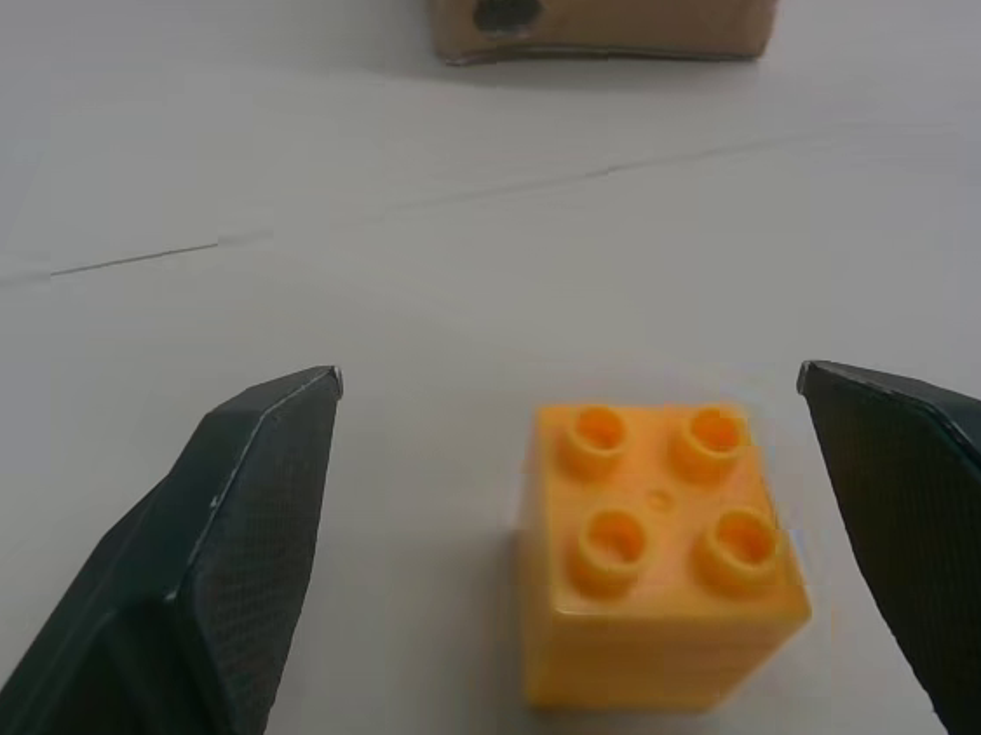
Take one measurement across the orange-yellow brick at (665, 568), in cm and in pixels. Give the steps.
Physical size ~ 4.5 cm
Edges: (665, 406), (665, 709)
Apparent size = 709 - 406 = 303 px
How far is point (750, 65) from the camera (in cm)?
25.5
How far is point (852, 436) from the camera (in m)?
0.09
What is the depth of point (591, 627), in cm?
8.6
